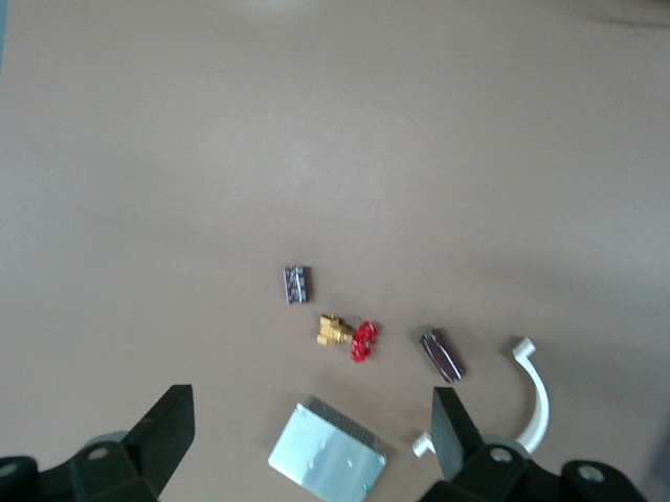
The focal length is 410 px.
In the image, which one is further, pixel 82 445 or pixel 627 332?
pixel 82 445

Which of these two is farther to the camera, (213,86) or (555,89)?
(213,86)

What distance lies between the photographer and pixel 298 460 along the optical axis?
523 mm

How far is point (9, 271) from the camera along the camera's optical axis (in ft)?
2.133

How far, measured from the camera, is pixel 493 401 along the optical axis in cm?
49.8

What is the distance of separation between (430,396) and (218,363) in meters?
0.298

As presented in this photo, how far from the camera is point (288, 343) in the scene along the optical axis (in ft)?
1.815

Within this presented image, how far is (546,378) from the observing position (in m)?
0.482

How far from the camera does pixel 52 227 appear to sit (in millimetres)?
623

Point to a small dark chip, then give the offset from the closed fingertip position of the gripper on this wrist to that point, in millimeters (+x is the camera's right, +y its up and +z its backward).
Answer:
(295, 284), offset (-44, 25, -351)

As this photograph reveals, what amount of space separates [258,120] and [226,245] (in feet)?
0.566

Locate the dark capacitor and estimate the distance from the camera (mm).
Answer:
(442,354), 485 mm

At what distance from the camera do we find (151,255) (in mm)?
589

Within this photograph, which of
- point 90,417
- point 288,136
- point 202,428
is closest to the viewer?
point 288,136

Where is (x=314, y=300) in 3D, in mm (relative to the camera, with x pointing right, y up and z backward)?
(-32, -60, -539)

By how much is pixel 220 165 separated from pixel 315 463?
41.3 centimetres

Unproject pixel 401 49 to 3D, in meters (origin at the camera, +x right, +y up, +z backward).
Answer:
(0.076, 0.247, -0.484)

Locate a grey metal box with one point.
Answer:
(326, 451)

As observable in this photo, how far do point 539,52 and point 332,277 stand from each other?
35.6cm

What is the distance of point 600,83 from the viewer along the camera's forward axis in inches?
17.35

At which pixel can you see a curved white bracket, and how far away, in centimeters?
(537, 404), 47.7 centimeters
